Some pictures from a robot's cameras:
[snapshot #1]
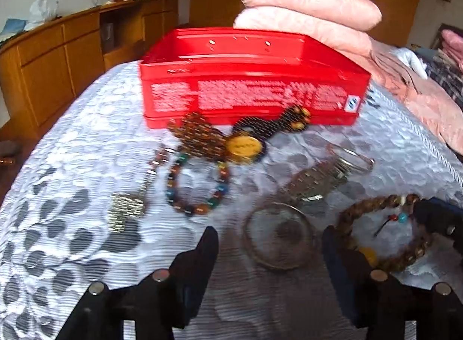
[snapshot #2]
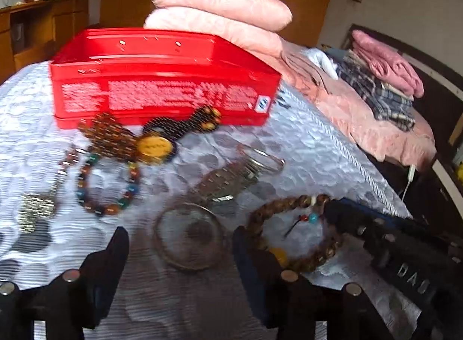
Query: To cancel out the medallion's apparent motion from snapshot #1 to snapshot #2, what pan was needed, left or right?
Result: left
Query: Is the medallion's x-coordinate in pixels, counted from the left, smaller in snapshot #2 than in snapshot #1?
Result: yes
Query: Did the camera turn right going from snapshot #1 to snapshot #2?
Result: yes
